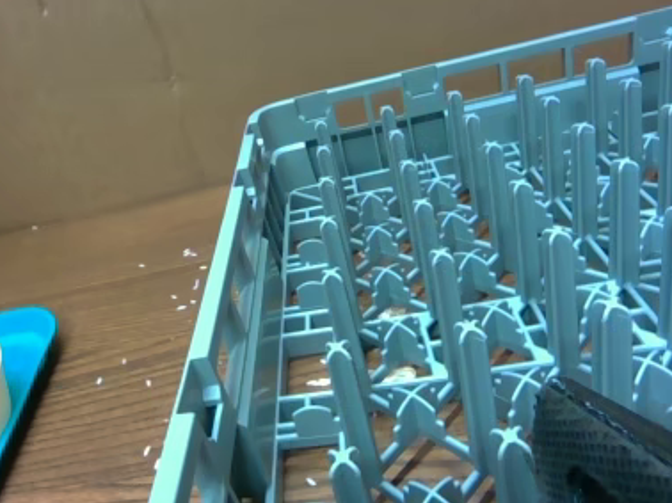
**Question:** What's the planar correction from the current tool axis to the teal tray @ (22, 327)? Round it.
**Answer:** The gripper should go 20 cm left and 23 cm down.

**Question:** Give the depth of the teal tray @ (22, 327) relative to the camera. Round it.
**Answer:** Maybe 47 cm.

